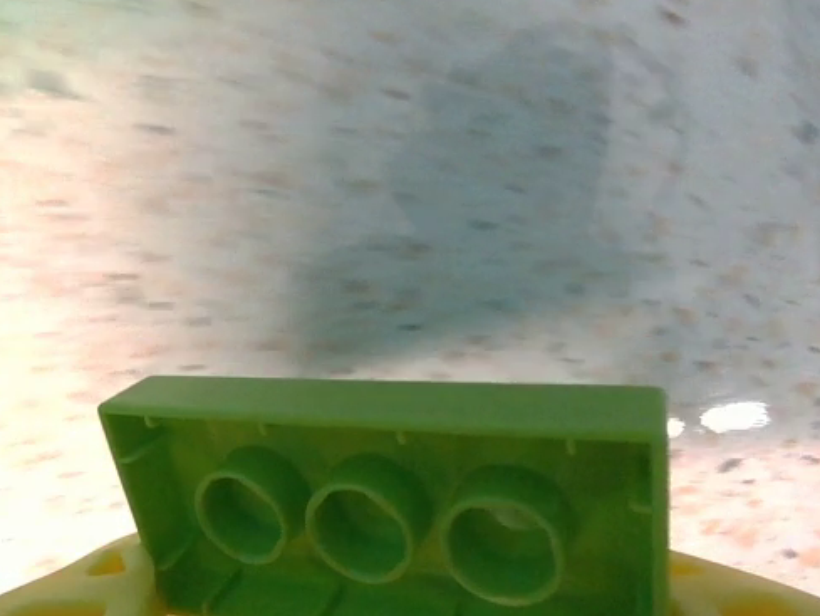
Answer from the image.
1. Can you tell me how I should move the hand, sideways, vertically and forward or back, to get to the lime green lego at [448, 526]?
Right 0.5 cm, then up 2.2 cm, then back 1.4 cm
